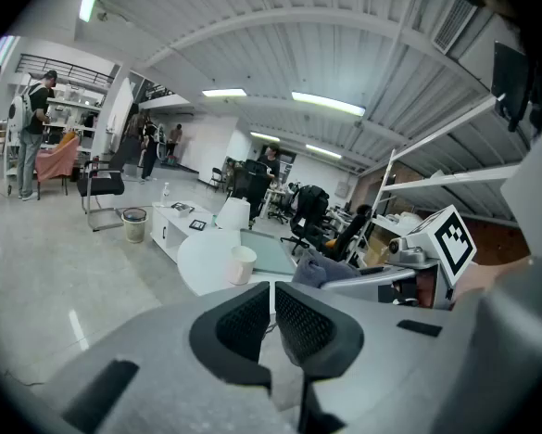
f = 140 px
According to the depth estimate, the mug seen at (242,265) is 1.2 feet from the camera.
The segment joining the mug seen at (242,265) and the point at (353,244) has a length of 6.0 feet.
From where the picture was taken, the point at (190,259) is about 1.3 feet away.
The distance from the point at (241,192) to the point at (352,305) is 6.0 feet.
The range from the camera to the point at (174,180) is 12.2 feet.
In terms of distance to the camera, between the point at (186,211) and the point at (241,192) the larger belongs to the point at (241,192).
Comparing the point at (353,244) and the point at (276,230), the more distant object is the point at (276,230).
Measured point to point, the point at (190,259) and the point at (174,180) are 14.6 feet apart.
